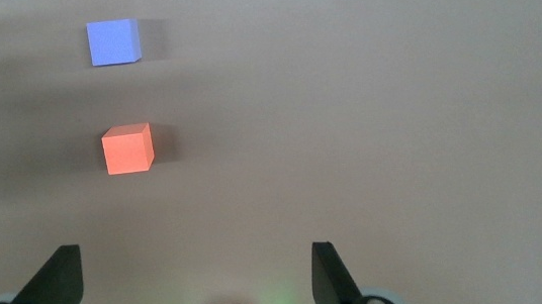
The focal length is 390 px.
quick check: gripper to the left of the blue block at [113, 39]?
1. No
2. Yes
1
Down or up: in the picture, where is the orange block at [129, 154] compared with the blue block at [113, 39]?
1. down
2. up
1
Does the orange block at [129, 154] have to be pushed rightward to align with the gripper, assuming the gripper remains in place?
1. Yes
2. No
1
